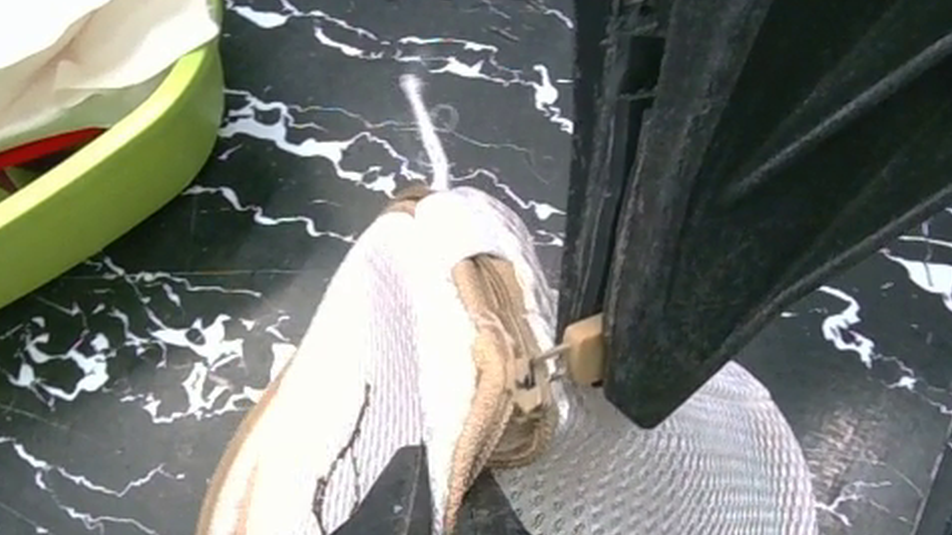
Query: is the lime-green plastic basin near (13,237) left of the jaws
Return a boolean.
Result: True
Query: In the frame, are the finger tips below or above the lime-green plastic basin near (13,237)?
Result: Below.
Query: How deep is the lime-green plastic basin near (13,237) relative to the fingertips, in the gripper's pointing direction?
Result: Roughly 14.7 cm.
